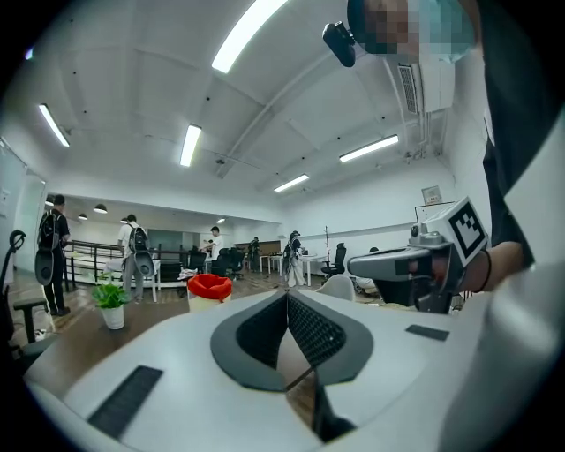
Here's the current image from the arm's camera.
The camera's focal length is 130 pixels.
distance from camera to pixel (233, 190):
4.206 m
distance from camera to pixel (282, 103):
1.860 m
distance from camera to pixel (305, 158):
3.354 m
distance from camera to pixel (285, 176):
4.003 m
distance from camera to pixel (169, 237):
5.105 m
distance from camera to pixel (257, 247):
5.416 m
